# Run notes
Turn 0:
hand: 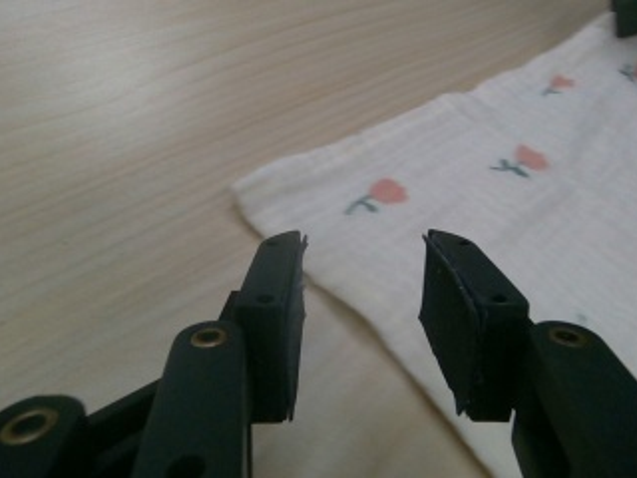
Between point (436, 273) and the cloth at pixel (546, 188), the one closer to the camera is point (436, 273).
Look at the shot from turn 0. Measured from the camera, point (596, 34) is 304 mm away.
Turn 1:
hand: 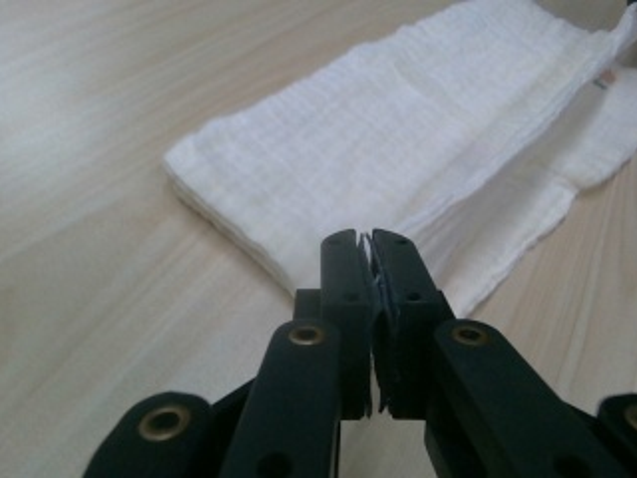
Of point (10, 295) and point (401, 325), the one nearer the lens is point (401, 325).
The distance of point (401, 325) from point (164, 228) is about 121 mm.
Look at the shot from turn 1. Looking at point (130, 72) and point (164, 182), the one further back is point (130, 72).
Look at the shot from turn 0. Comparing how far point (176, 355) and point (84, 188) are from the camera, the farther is point (84, 188).
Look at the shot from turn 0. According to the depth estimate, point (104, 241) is 147 mm from the camera.
